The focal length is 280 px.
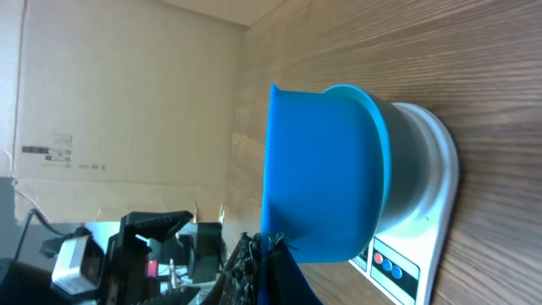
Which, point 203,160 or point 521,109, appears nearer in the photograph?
point 521,109

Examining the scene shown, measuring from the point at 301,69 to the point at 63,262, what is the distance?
20.07 inches

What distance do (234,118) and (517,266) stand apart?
0.917 metres

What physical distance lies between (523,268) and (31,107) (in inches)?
41.94

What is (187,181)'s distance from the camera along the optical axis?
101.4 centimetres

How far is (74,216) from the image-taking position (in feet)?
2.904

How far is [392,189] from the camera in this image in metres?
0.222

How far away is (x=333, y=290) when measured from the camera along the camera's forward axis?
1.407 ft

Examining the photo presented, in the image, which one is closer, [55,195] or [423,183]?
[423,183]

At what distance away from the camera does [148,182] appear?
3.138ft

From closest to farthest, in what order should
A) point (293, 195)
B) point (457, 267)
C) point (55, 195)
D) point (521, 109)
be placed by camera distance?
1. point (293, 195)
2. point (521, 109)
3. point (457, 267)
4. point (55, 195)

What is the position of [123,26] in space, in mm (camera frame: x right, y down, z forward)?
(-441, -377, 826)

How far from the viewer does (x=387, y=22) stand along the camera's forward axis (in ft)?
1.230

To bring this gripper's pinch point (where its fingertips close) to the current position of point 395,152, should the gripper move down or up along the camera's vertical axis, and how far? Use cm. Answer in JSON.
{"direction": "up", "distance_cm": 3.4}

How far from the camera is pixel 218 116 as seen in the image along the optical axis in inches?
40.06

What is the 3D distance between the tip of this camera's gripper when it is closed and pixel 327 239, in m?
0.028

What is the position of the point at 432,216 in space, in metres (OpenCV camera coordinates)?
(0.161, 0.064, 0.268)

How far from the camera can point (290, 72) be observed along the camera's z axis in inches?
25.18

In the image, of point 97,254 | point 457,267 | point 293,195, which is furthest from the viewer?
point 97,254

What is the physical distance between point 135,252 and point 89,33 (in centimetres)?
74.7

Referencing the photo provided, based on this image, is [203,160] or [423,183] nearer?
[423,183]

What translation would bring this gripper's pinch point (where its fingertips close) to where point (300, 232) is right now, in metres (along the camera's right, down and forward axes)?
(0.012, -0.003, 0.012)

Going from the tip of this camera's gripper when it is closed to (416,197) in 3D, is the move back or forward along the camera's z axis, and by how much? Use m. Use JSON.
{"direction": "forward", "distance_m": 0.160}

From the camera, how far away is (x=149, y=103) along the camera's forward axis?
90.3cm

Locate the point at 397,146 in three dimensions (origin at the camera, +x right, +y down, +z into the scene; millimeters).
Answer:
(106, -3, 225)

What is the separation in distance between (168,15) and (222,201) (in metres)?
0.682

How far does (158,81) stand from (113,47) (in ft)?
0.518
